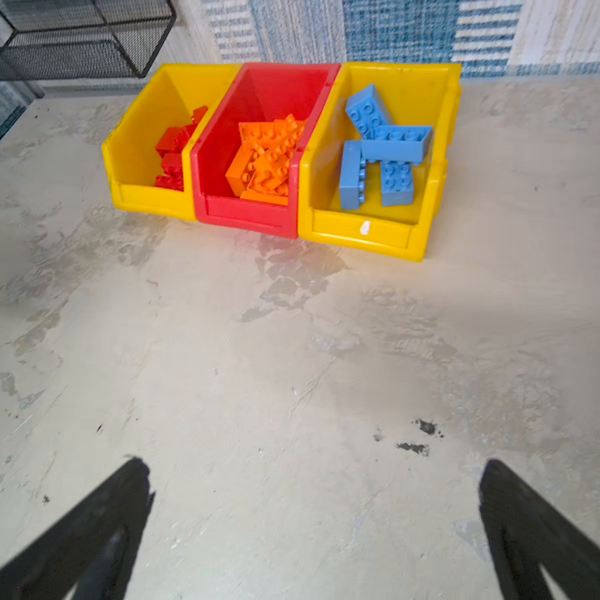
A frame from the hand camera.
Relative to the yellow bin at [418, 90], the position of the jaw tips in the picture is lower.
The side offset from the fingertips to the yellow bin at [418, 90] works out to 11.0 cm to the right.
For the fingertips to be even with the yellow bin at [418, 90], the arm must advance 33.1 cm.
